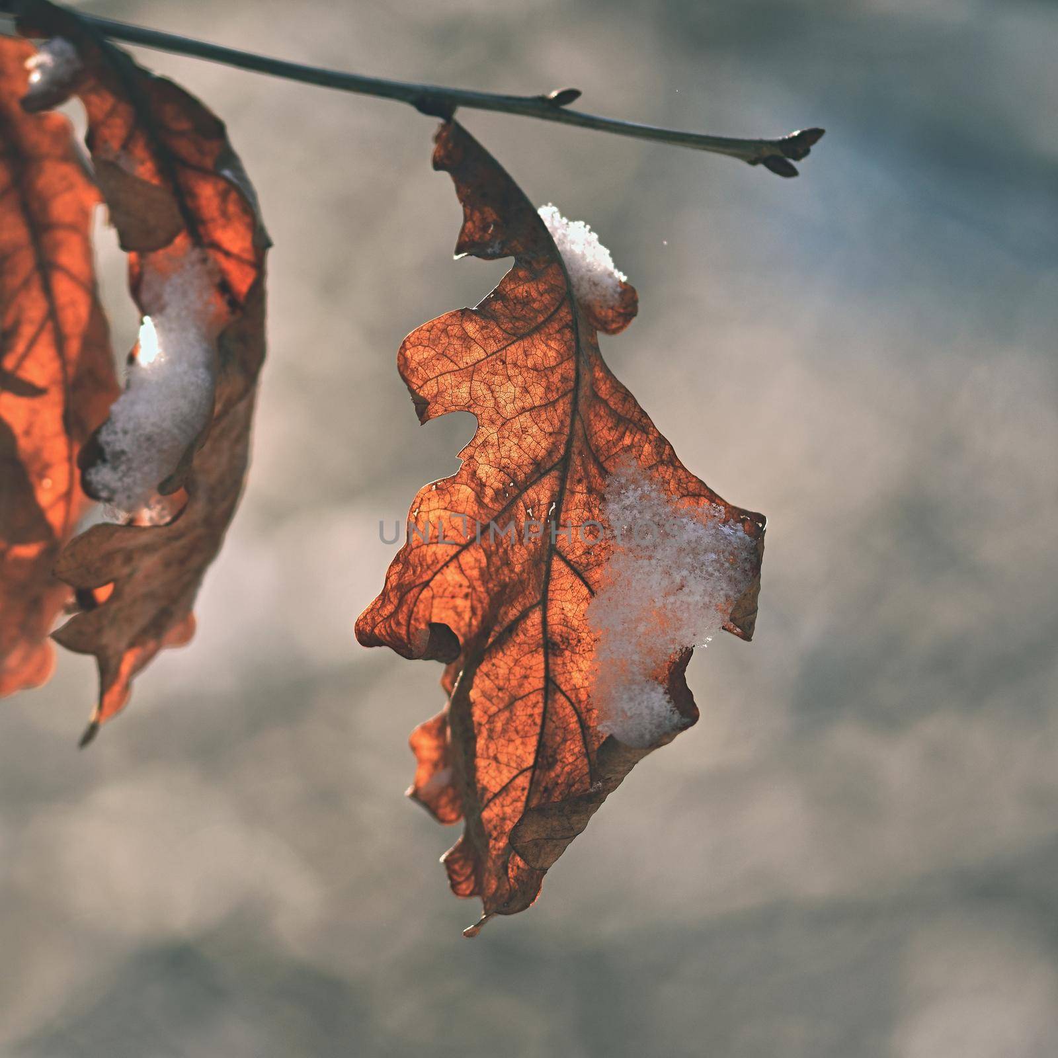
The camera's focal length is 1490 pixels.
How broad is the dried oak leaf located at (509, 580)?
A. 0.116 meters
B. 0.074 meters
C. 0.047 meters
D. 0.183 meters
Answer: C
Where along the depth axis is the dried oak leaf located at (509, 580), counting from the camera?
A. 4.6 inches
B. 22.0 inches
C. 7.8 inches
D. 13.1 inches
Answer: C
